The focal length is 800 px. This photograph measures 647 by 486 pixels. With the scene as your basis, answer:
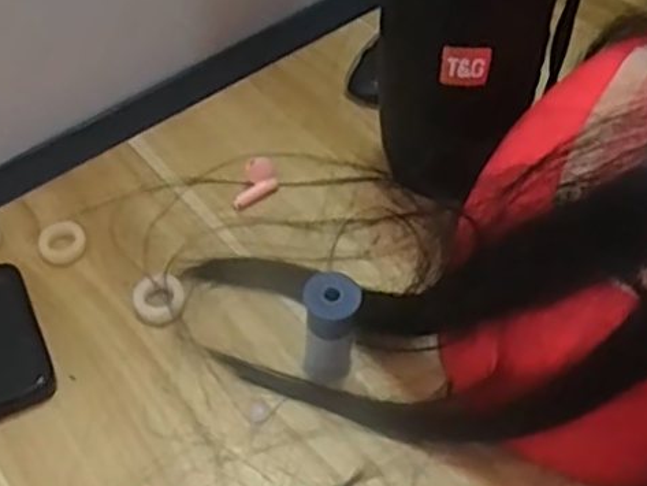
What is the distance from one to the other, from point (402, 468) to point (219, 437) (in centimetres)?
7.5

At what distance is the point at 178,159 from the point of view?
1.390ft

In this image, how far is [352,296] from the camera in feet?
1.035

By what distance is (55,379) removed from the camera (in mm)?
336

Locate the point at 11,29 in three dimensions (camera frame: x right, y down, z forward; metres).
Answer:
(-0.156, -0.107, 0.387)

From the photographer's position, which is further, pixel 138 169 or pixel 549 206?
pixel 138 169

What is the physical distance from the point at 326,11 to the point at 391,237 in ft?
0.588

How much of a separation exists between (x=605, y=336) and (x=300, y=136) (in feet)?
0.707

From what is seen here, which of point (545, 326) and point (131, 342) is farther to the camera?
point (131, 342)

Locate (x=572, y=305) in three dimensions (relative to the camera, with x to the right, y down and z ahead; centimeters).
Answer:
(8.2, 2.1, 27.7)

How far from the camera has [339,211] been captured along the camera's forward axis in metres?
0.404

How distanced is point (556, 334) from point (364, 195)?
6.06 inches

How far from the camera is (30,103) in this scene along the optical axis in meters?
0.426

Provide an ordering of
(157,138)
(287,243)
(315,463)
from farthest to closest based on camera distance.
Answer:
1. (157,138)
2. (287,243)
3. (315,463)

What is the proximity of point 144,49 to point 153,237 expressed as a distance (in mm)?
135

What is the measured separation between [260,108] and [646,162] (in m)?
0.236

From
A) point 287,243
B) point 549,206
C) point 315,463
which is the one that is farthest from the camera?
point 287,243

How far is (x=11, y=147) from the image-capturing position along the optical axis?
0.434 metres

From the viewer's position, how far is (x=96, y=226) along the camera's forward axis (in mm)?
389

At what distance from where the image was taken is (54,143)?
0.423 m

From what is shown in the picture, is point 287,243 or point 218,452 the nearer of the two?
point 218,452

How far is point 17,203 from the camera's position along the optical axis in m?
0.399

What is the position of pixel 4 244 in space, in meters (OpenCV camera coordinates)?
(-0.156, 0.001, 0.379)
